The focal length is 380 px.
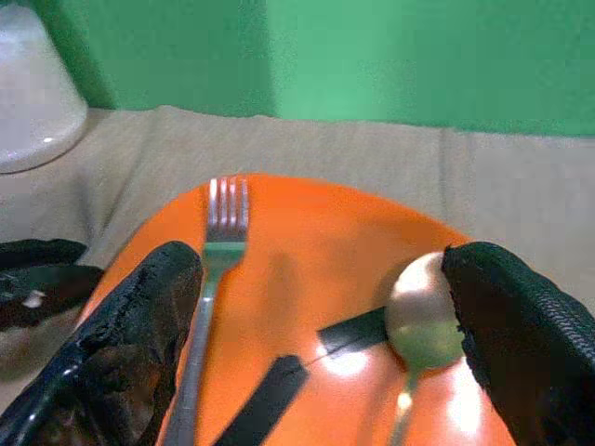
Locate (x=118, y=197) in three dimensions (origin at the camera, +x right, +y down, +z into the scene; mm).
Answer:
(-135, -17, 281)

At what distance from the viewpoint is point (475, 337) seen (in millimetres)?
86

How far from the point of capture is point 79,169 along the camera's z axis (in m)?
0.305

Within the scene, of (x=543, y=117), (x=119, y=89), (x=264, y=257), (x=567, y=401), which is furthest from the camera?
(x=119, y=89)

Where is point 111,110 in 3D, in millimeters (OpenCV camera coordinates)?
(-177, -104, 352)

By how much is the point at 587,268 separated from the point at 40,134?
1.287ft

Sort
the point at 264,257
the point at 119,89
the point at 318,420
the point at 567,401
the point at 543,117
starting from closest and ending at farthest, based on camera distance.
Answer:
the point at 567,401 < the point at 318,420 < the point at 264,257 < the point at 543,117 < the point at 119,89

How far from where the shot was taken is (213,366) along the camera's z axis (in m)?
0.182

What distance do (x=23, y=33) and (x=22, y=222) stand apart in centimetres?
13.9

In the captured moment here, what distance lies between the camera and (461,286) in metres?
0.092

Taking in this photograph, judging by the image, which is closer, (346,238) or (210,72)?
(346,238)

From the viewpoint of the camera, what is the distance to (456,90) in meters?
0.271

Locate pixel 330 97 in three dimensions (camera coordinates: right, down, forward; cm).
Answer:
(2.5, -9.7, 29.7)

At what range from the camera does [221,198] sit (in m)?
0.244

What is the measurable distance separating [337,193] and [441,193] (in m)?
0.078

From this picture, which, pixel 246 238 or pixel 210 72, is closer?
pixel 246 238

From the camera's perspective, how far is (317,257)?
221 millimetres

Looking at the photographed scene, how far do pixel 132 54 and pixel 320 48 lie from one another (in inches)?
6.12

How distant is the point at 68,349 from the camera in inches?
2.38

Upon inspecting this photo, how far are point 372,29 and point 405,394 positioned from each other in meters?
0.226

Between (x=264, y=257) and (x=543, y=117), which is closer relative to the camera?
(x=264, y=257)

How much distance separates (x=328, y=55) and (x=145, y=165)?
0.169 metres

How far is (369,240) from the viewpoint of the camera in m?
0.232
